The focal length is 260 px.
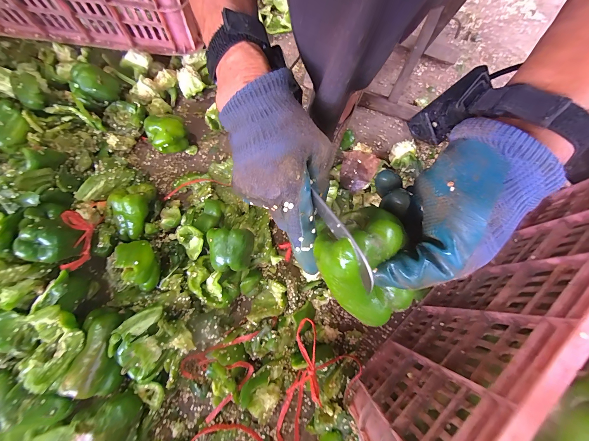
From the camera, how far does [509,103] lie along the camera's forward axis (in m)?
0.177

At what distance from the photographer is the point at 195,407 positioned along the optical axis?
0.422 metres

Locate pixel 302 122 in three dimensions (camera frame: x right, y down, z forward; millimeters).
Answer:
(6, -79, 208)

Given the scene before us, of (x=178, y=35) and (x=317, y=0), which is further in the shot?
(x=178, y=35)

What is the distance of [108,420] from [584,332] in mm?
535

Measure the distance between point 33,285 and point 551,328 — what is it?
2.038 feet

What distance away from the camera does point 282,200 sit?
8.01 inches

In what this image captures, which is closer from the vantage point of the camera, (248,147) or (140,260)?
(248,147)

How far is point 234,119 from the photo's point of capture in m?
0.218

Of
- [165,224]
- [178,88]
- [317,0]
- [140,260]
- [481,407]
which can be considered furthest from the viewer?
[178,88]

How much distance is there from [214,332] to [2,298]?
0.301 m

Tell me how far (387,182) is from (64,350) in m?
0.483

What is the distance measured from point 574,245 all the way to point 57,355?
66.3 cm

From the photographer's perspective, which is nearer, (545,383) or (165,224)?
(545,383)

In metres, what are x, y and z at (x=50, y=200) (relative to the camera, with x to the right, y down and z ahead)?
(-0.414, -0.034, 0.439)

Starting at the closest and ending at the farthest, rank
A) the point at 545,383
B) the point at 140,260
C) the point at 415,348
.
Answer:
the point at 545,383 < the point at 415,348 < the point at 140,260

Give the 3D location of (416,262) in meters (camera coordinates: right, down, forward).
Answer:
(0.083, 0.029, 0.176)

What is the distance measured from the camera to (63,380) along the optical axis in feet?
1.172

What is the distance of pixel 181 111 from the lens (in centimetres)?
54.8

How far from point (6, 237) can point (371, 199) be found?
0.595 m

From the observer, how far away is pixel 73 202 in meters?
0.466

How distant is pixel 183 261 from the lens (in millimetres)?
452

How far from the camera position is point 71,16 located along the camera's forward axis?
47.0 centimetres
